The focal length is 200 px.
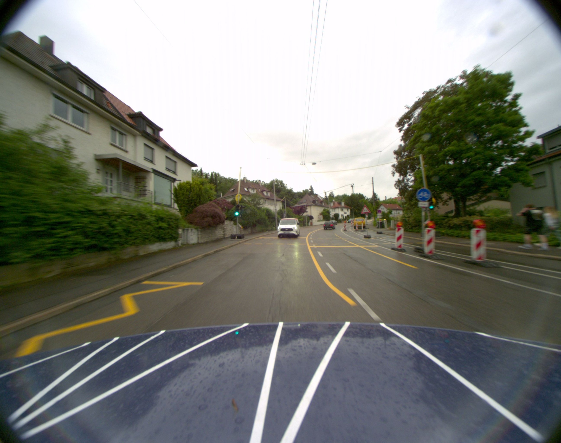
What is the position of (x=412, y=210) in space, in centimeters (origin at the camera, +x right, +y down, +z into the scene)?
(1470, -144, 2210)

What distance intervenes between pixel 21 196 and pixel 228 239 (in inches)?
532

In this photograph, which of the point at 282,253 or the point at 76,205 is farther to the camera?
the point at 282,253

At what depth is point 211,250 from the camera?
10802mm

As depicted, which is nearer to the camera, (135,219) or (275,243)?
(135,219)

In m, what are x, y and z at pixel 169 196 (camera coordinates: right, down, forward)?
(-9.37, -2.31, 16.51)

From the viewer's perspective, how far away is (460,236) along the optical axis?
1325 centimetres

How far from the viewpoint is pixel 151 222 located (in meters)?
8.91

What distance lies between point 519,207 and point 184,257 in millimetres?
26400

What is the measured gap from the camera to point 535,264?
675 cm

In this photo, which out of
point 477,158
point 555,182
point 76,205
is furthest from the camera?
point 555,182

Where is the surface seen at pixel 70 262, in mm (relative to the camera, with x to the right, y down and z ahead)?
(-6138, 1115, 5724)

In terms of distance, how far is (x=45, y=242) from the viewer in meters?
5.19

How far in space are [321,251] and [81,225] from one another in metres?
9.86

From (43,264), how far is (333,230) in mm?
28928

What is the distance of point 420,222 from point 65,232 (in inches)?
880

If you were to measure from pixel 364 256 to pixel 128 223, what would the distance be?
33.4 feet

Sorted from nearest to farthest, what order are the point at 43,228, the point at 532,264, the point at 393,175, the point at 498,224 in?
the point at 43,228 < the point at 532,264 < the point at 498,224 < the point at 393,175

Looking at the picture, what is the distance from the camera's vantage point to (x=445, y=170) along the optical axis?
43.7ft

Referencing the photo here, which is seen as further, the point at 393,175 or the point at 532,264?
the point at 393,175

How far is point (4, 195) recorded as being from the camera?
4457 millimetres

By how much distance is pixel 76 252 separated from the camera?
591cm

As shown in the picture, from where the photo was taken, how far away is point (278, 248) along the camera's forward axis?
40.1 feet
